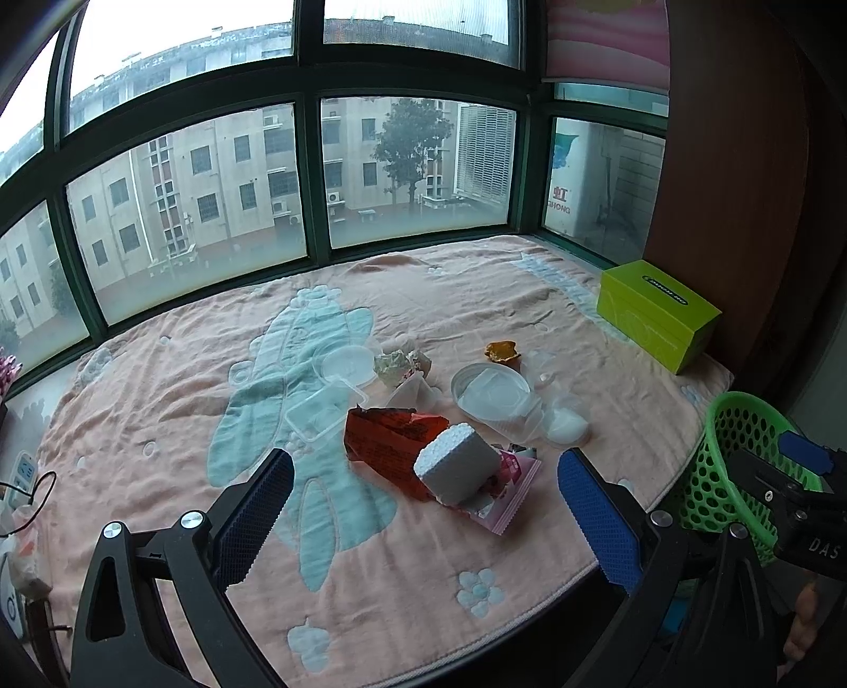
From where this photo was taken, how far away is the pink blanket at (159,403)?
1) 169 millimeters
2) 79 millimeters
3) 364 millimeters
3
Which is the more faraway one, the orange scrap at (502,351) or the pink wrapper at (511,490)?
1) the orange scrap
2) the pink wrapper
1
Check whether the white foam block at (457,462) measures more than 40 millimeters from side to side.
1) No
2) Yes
2
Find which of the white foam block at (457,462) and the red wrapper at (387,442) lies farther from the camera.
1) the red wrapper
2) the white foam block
1
